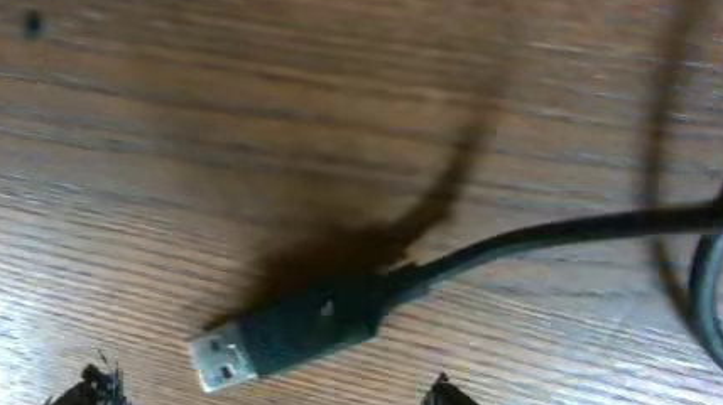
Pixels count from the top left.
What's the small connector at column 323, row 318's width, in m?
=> 0.013m
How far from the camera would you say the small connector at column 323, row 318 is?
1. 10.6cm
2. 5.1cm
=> 1
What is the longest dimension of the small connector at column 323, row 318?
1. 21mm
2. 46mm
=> 2
